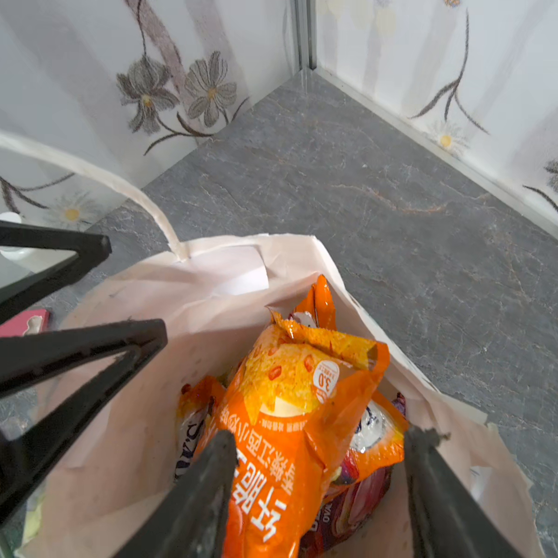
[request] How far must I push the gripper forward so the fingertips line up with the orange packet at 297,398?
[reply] 5.2 centimeters.
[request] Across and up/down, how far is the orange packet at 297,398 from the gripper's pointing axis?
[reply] 0.8 centimeters to the left and 3.8 centimeters down.
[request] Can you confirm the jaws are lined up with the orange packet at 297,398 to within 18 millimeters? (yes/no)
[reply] No.
